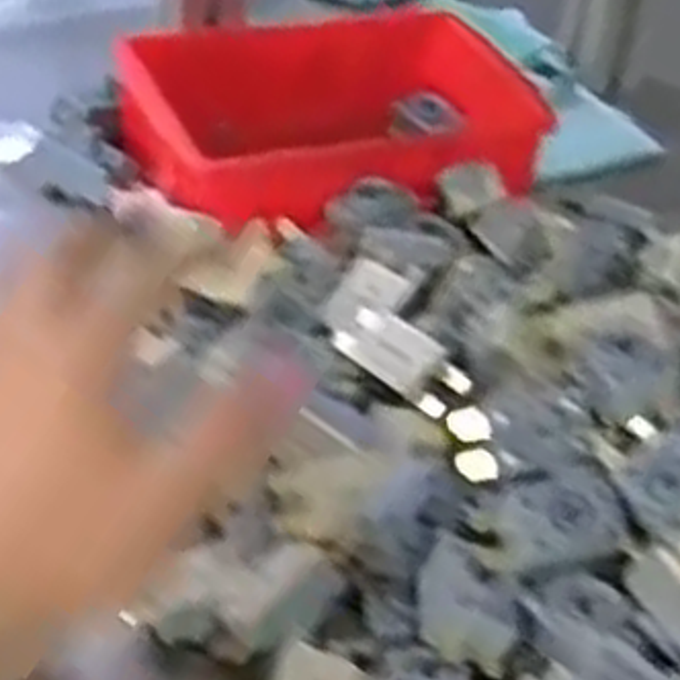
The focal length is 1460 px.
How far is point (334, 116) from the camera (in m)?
0.725
